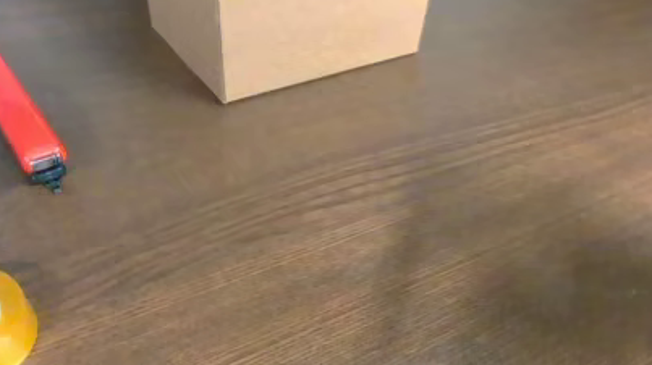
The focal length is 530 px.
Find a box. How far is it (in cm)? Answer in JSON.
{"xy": [282, 10], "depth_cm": 35.8}
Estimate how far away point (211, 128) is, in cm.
36.2
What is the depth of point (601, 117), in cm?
44.7
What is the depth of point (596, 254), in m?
0.329
